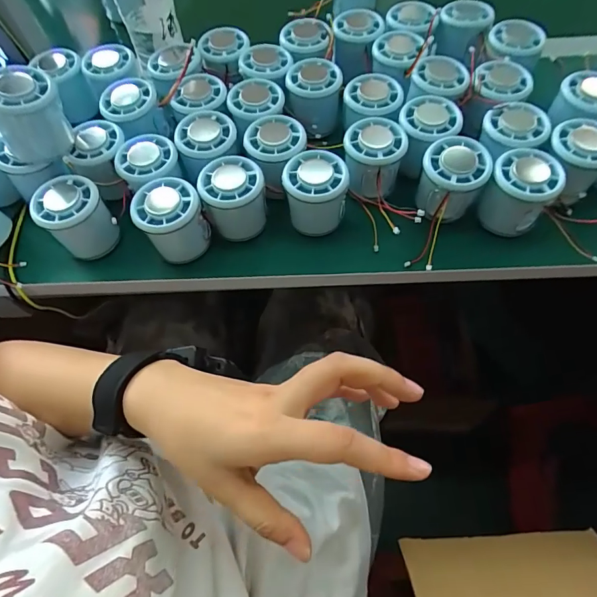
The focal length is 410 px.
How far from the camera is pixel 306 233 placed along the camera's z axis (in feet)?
1.275

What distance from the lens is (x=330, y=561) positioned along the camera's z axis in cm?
34.8

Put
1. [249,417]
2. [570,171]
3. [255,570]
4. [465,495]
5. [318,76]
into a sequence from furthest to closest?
[465,495], [318,76], [570,171], [255,570], [249,417]

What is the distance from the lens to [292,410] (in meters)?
0.224

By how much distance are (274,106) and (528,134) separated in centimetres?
23.4

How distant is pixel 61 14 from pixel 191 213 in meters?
0.971

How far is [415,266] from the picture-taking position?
37.1 centimetres

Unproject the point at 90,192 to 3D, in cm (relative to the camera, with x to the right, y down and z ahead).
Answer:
(-18.2, -9.2, 35.5)

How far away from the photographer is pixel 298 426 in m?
0.214

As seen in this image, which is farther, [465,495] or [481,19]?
[465,495]

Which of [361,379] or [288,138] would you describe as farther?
[288,138]

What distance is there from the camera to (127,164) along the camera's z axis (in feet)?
1.196

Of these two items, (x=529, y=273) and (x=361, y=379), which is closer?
(x=361, y=379)

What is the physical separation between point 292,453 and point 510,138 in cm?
33.6

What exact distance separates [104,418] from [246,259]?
0.194 meters

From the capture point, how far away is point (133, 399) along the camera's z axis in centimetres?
24.4

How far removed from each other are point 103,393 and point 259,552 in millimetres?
183

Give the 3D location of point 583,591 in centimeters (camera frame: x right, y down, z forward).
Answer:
(23.6, 24.3, 33.7)

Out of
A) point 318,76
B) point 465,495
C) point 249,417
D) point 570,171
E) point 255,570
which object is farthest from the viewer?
point 465,495

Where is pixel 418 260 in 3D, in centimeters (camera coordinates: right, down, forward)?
(11.0, -3.5, 37.3)

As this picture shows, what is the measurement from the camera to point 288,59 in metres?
0.418

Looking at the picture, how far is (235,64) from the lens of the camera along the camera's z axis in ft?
1.425

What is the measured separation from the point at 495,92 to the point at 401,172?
11.3 centimetres
